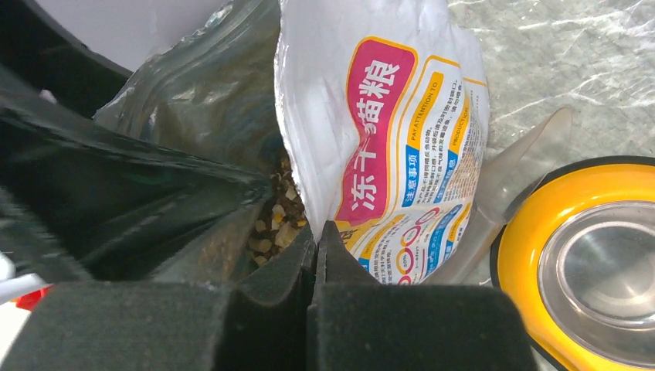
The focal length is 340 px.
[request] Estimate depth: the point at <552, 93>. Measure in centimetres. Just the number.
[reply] 33.4
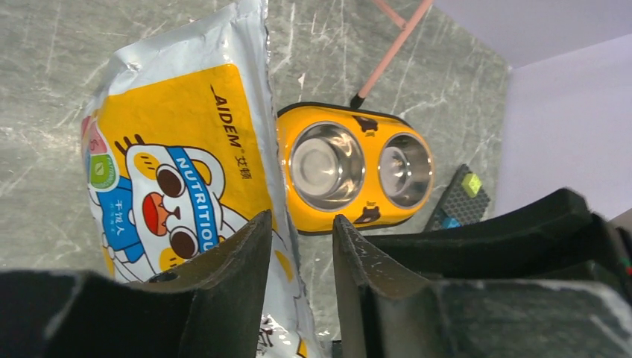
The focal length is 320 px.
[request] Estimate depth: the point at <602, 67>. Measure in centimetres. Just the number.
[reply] 72.0
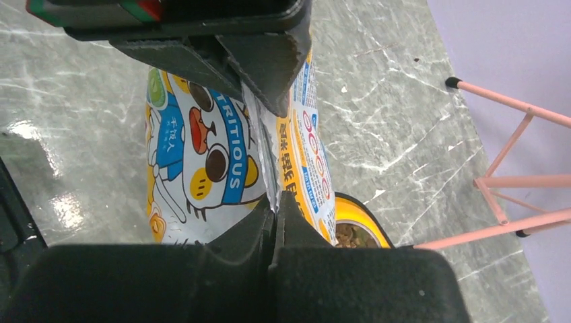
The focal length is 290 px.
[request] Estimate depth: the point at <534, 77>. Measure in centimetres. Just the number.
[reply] 48.3
